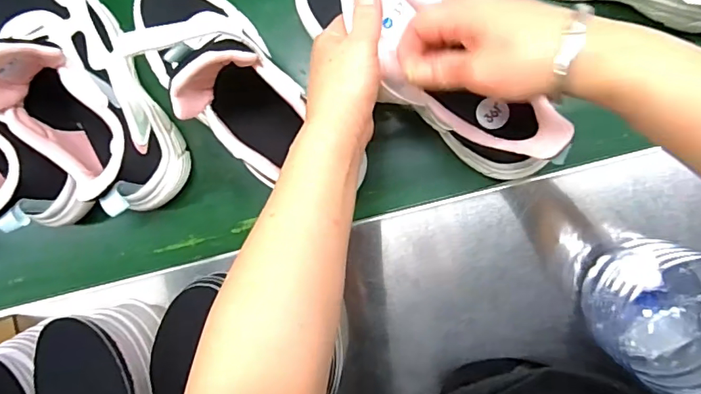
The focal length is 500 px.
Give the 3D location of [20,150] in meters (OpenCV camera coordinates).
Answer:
(-0.277, -0.038, 0.408)

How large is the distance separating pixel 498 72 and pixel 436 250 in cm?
20.5

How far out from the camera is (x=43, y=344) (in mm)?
387

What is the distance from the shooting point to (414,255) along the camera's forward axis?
1.441 feet

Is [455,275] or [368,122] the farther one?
[455,275]

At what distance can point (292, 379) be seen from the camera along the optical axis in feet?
0.868

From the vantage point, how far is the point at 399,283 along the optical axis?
1.445 ft

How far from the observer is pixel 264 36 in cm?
46.6

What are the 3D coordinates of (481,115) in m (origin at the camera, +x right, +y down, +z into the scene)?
(0.112, -0.070, 0.432)

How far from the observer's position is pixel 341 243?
0.310 m

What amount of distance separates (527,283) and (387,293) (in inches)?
4.71

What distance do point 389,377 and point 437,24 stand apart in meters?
0.298

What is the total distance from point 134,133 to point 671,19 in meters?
0.466

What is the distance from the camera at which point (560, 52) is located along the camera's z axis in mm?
255

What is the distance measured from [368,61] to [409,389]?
0.280 meters

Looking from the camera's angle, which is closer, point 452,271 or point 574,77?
point 574,77

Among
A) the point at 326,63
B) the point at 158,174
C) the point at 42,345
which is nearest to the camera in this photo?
the point at 326,63

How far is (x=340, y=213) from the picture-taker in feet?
1.017

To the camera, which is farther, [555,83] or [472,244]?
[472,244]

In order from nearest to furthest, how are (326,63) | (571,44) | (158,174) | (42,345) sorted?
(571,44) < (326,63) < (42,345) < (158,174)

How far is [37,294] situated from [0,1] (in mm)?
285

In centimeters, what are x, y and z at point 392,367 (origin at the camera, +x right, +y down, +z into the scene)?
(3.6, 14.7, 44.1)

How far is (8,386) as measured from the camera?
1.271 ft
